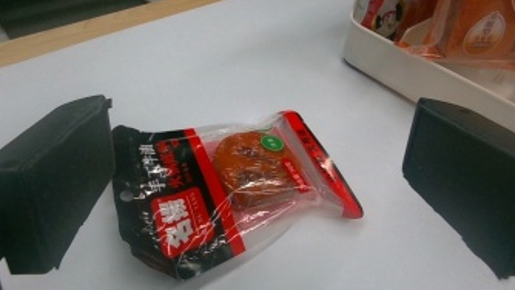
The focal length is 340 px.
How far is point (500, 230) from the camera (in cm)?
6.6
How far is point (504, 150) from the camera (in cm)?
6.5
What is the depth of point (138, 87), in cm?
30.7
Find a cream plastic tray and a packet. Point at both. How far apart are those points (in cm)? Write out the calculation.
Cream plastic tray: pixel (410, 74), depth ≈ 31.3 cm
Packet: pixel (208, 181), depth ≈ 21.9 cm
Difference across the image ≈ 20.1 cm
Depth difference = 31.3 − 21.9 = 9.4 cm
Distance = √(difference across the image² + depth difference²) = √(20.1² + 9.4²) = 22.2 cm
